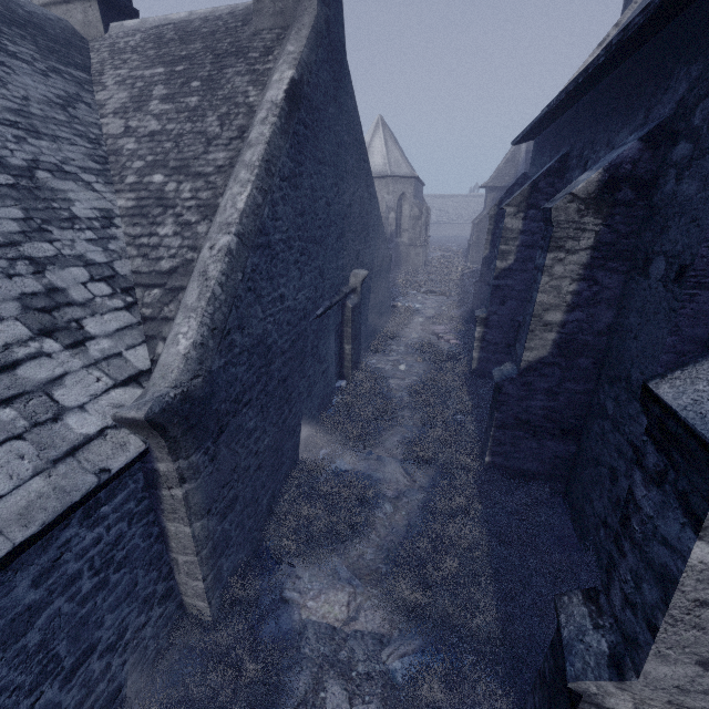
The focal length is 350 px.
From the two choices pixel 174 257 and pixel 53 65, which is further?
pixel 53 65

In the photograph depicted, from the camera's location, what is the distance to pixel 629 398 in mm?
4625

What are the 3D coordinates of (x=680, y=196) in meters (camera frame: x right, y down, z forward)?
(3.68, -1.78, 4.00)

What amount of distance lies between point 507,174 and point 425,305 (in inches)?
766

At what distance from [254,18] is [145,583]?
9621 millimetres

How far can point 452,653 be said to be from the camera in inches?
164

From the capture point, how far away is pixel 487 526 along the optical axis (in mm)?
5566

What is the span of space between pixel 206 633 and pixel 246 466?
1919 mm

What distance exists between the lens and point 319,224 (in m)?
7.42

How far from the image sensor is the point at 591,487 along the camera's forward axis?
17.9 feet

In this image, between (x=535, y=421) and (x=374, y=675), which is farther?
(x=535, y=421)

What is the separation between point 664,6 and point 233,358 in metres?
6.38

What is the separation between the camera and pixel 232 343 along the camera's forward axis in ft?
14.0

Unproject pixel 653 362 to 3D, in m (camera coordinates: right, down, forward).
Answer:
(3.54, 0.10, 4.20)

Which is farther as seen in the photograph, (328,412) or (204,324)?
(328,412)

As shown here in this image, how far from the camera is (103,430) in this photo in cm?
319

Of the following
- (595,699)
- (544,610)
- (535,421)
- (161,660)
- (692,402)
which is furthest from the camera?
(535,421)

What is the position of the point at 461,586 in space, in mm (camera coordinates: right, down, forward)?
(1397, 3033, 4633)

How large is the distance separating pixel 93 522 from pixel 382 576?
3501 mm

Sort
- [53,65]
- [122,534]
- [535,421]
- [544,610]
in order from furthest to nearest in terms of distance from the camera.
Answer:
[53,65] > [535,421] > [544,610] > [122,534]

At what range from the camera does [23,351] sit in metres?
3.15

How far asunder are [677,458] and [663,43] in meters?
5.90

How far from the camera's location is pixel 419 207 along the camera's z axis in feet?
96.5
